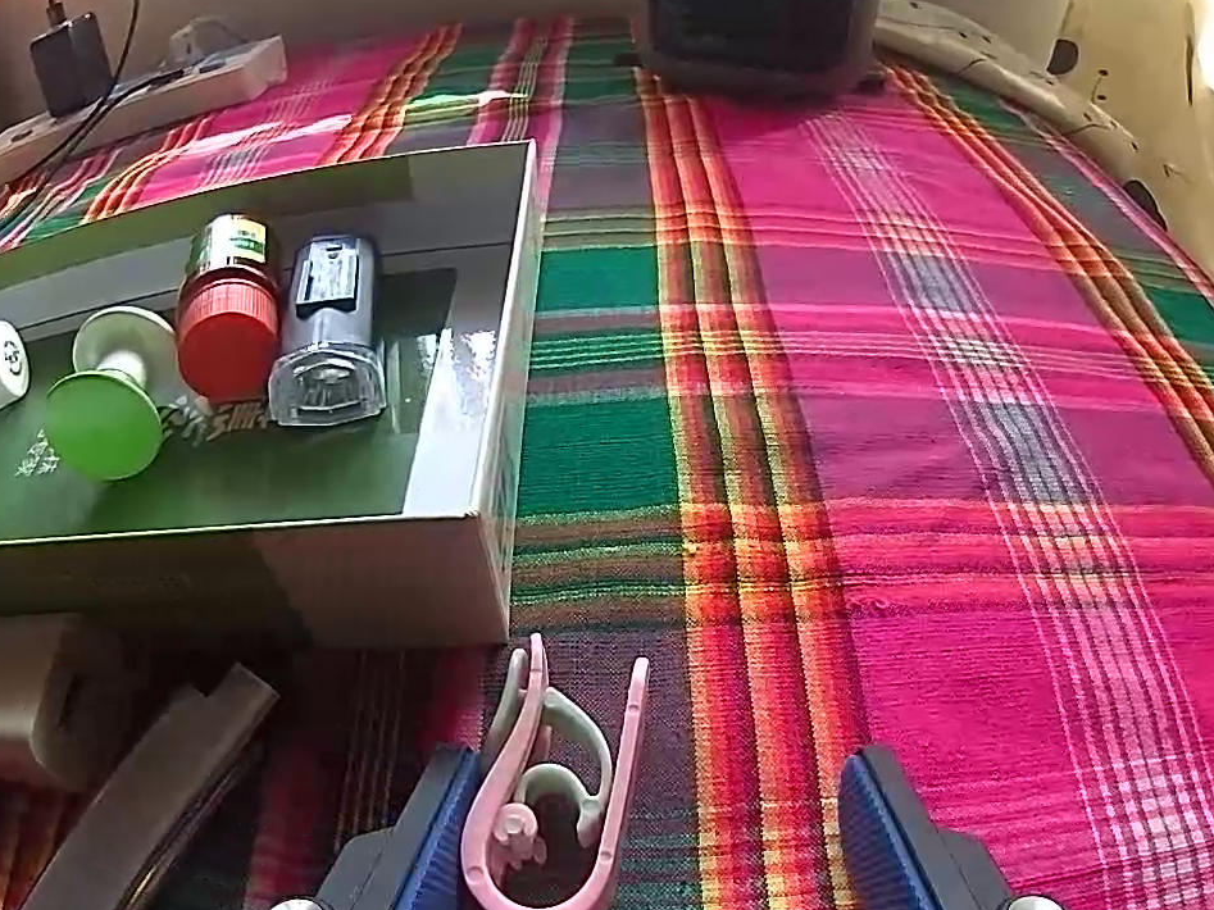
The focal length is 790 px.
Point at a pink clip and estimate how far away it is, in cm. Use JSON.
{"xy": [501, 836], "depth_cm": 10.7}
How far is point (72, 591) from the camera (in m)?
0.118
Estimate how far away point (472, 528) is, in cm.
11.5
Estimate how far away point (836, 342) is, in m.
0.197
